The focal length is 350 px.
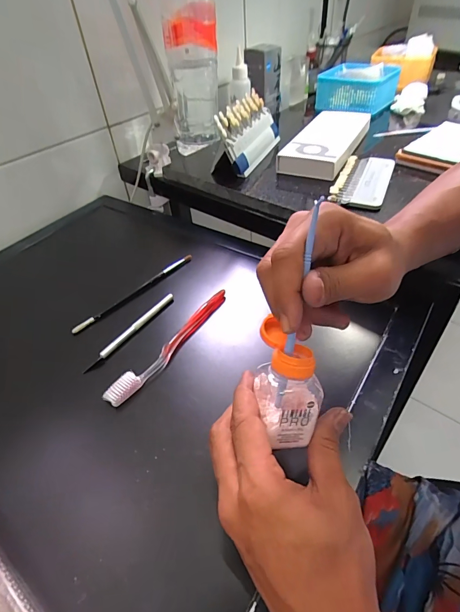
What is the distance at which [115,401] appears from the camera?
34.3 cm

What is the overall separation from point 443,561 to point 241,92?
78.7 cm

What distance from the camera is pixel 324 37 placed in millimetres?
842

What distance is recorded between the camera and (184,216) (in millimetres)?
585

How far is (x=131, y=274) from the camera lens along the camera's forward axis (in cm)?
59.6

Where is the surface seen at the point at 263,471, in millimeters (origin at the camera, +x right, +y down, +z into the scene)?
(20, 100, 208)

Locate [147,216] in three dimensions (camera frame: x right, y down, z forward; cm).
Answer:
(-14.6, -15.7, 61.4)

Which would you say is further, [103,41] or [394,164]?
[103,41]

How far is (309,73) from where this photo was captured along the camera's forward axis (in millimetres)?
821

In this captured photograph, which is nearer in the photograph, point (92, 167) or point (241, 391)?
point (241, 391)

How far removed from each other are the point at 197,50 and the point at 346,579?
68.4 centimetres

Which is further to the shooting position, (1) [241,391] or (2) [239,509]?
(1) [241,391]

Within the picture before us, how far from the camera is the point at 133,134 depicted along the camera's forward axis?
2.400 feet

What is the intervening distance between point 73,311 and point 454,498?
0.605 metres

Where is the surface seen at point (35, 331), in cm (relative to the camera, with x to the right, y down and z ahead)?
(-33.5, 4.5, 59.9)

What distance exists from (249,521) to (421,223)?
0.859 ft

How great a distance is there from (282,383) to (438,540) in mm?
273

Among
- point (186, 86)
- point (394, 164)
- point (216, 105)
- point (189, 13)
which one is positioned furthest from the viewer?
point (216, 105)

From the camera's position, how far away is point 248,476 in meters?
0.208

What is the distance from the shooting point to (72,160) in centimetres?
61.3

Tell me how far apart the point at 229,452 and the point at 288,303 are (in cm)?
11.0

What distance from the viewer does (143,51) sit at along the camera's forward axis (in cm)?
47.3

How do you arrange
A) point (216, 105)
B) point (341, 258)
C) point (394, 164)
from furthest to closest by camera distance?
point (216, 105) → point (394, 164) → point (341, 258)
